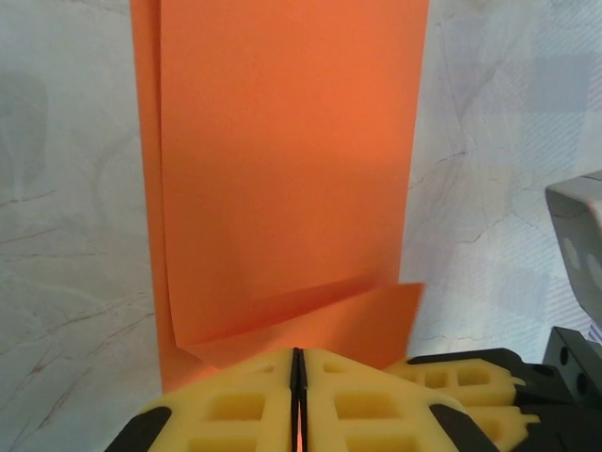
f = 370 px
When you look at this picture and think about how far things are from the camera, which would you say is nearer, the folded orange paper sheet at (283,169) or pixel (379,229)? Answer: The folded orange paper sheet at (283,169).
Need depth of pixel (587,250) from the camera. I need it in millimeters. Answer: 101 mm.
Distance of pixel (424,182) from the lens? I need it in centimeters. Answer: 15.2 cm.
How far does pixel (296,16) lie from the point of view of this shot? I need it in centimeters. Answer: 9.5 cm.
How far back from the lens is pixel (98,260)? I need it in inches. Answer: 2.9 in.
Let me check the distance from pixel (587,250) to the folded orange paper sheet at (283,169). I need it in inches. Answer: 3.4 in.
